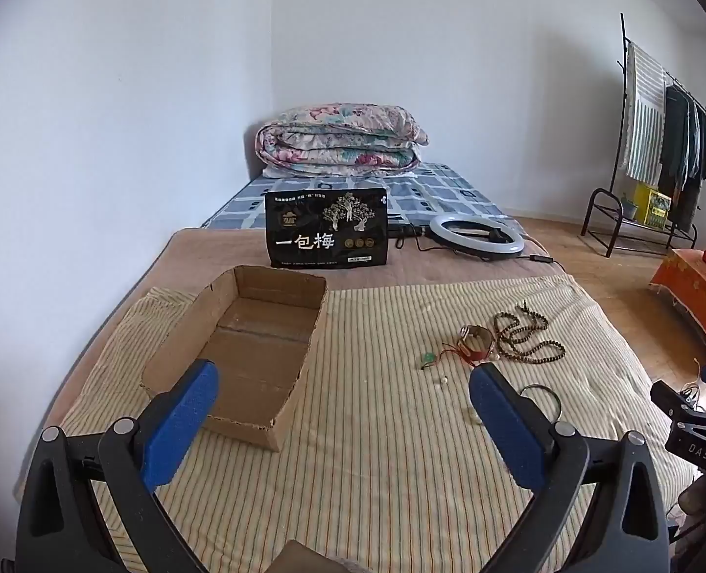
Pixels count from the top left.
Prompt: Quick one: how much further out is pixel (556,176) than pixel (221,304)?
a. 3215 mm b. 1993 mm c. 5185 mm d. 1236 mm
Response: d

Prompt: If I drew a straight line from pixel (221,304) to pixel (132,86), how long would it be?
a. 1019 mm b. 2028 mm c. 257 mm d. 512 mm
Response: d

Prompt: How far away from the viewer does pixel (132,86) sit?
a. 227 mm b. 396 mm c. 689 mm
Response: b

Prompt: What's the depth to pixel (248,440)?
a. 268 mm b. 915 mm c. 145 mm d. 495 mm
Response: a

Prompt: In this picture, how far from the camera is pixel (369,201)?
a. 187 mm b. 325 mm c. 982 mm d. 565 mm
Response: d

Prompt: Between pixel (489,310) and pixel (347,382), which is at greater depth?
a. pixel (347,382) b. pixel (489,310)
Response: b

Prompt: Pixel (369,201) and pixel (248,440): distance?
a. 459 mm b. 720 mm c. 1130 mm
Response: a

